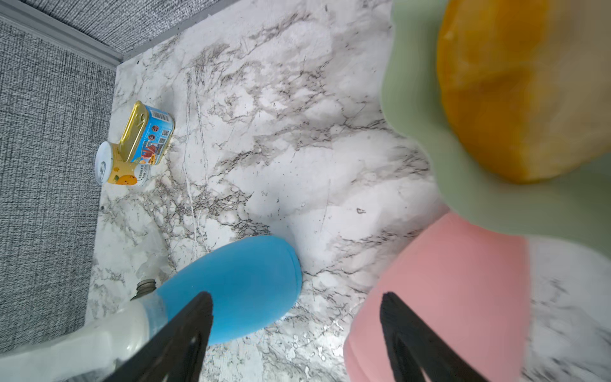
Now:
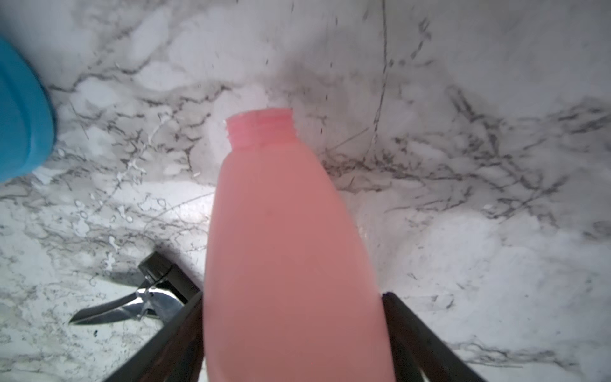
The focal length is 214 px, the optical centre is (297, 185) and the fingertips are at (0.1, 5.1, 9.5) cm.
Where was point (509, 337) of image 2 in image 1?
out of view
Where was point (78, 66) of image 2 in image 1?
[321, 265]
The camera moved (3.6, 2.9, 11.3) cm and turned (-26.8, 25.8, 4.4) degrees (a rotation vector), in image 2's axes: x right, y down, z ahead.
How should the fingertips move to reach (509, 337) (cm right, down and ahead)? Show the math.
In image 1: out of view, so can't triangulate
Depth ≈ 14.7 cm
Right of the camera ≈ 14.6 cm
Down from the camera ≈ 9.8 cm
Offset = (right, down, depth) - fingertips = (14.6, 9.8, 14.7) - (0.1, 5.1, 9.5) = (14.5, 4.7, 5.2) cm
Is that point where the fingertips would close? no
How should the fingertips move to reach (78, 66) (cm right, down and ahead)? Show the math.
In image 1: (321, 265)
Lens distortion: small
Without the rotation = (321, 265) rotated by (26.8, -25.8, -4.4) degrees = (224, 163)
Parallax in x = 224 - 78 = 146 px
Pixels from centre = 224 - 297 = -73 px
Depth = (focal length * move right - pixels from centre * move ahead) / parallax = (214 * 3.6 - (-73) * 11.3) / 146 = (770.4 - (-824.9)) / 146 = 1595.3 / 146 = 10.9 cm
Right of the camera ≈ -11.2 cm
Down from the camera ≈ -5.6 cm
Offset = (right, down, depth) - fingertips = (-11.2, -5.6, 10.9) - (0.1, 5.1, 9.5) = (-11.3, -10.7, 1.4) cm
Is that point where the fingertips would close? no
